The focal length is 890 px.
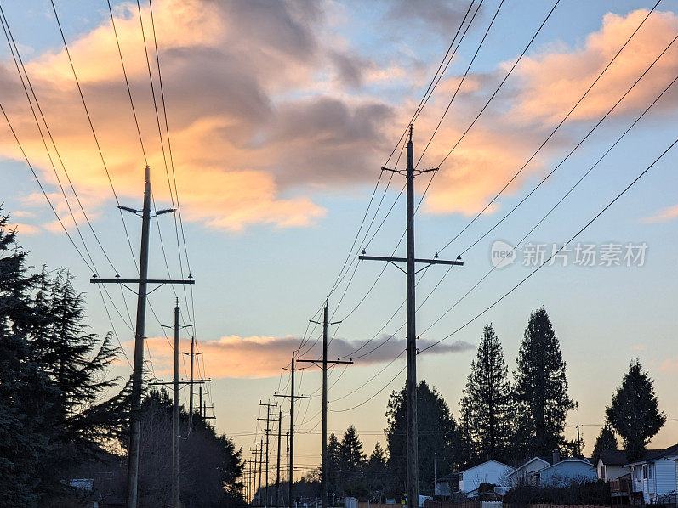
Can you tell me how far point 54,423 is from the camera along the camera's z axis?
3576cm

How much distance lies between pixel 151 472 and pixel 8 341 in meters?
37.2

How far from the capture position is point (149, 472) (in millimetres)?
65632

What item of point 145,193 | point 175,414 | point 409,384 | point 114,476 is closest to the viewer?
point 409,384

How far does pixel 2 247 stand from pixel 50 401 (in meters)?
6.48

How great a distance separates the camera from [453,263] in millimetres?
29123

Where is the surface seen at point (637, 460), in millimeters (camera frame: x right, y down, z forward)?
(24131, 16739, 71738)

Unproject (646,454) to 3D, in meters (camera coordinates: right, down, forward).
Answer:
(25.36, 16.57, 73.11)

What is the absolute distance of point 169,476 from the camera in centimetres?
6907

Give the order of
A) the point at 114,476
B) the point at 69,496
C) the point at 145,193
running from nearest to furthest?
the point at 145,193 → the point at 69,496 → the point at 114,476

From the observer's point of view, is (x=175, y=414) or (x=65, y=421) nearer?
(x=65, y=421)

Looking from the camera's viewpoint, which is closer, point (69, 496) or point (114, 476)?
point (69, 496)

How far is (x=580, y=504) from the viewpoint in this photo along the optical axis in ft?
186

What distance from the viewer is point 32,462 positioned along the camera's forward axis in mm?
31927

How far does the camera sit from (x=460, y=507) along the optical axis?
71.1 metres

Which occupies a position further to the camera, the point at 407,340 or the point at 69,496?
the point at 69,496

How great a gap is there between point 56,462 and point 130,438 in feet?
22.6

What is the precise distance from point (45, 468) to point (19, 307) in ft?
22.9

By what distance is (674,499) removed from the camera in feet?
190

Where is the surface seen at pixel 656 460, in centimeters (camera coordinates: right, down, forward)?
(2368, 1539, 6624)

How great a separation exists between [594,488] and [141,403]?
148 ft

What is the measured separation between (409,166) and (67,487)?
68.8ft

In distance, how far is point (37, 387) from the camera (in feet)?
111
